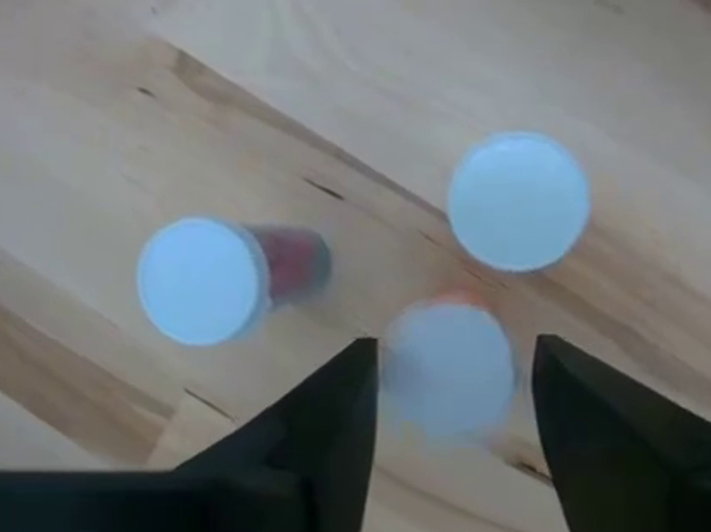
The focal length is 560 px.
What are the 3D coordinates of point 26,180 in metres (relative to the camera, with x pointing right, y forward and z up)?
(-0.110, 0.195, 0.029)

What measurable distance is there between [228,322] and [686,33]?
14.6 cm

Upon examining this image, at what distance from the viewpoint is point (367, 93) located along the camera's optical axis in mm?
169

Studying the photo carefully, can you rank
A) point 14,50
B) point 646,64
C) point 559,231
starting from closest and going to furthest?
point 559,231
point 646,64
point 14,50

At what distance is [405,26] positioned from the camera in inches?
6.52

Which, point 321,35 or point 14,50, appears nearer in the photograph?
point 321,35

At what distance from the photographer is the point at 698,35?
14.8 centimetres

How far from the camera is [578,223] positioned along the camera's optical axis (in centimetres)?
10.0

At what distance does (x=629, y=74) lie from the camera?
152 mm

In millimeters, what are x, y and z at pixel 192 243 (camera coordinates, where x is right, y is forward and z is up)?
(-33, 117, 5)

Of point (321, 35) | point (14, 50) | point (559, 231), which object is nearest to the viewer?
point (559, 231)

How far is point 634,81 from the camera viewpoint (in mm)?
152

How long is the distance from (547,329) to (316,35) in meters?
0.11

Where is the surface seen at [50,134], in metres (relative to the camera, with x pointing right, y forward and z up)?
(-0.101, 0.192, 0.044)

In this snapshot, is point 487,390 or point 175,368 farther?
point 175,368

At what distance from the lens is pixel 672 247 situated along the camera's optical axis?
152 mm

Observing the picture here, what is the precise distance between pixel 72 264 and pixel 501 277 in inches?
5.56

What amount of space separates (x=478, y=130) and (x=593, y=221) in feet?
0.14

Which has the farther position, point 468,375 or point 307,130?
point 307,130

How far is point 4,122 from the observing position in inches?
7.71

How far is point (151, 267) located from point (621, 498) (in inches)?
3.78

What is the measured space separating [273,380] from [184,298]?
0.07 m

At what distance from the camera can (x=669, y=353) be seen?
6.06 inches
